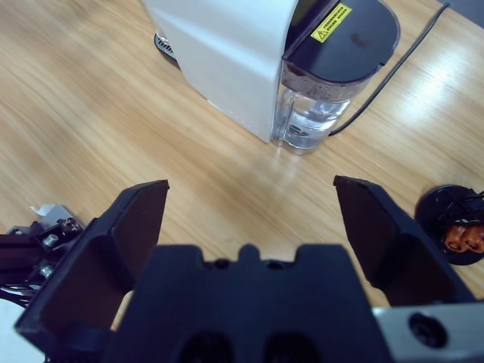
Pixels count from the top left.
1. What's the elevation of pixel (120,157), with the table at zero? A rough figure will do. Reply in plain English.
Pixel (120,157) is 0 mm above the table.
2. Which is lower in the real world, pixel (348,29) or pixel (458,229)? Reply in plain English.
The one that's lower is pixel (458,229).
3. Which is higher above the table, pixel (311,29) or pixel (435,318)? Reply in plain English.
Of pixel (311,29) and pixel (435,318), pixel (435,318) is higher.
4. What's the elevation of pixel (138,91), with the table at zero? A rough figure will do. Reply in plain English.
Relative to the table, the height of pixel (138,91) is 0 mm.
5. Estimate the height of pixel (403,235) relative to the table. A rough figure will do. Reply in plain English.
Pixel (403,235) is 251 mm above the table.
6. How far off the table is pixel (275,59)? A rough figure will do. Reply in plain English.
Pixel (275,59) is 163 mm above the table.
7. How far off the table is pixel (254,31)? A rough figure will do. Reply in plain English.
Relative to the table, the height of pixel (254,31) is 175 mm.
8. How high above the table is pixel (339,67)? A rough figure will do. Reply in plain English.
Measured up from the table, pixel (339,67) is at 167 mm.
